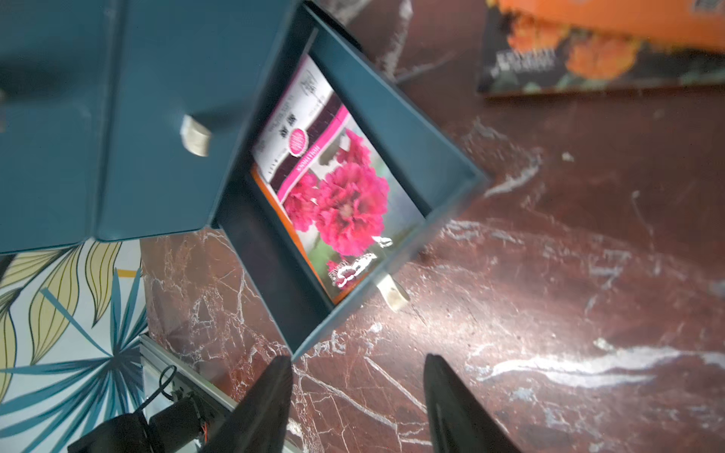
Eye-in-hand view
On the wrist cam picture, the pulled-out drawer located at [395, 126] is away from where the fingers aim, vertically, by 62 mm up.
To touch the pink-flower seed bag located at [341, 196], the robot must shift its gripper 15 mm left, 7 mm up and 148 mm forward.
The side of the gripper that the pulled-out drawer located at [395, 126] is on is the right.
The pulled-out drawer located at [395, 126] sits 200 mm from the camera.
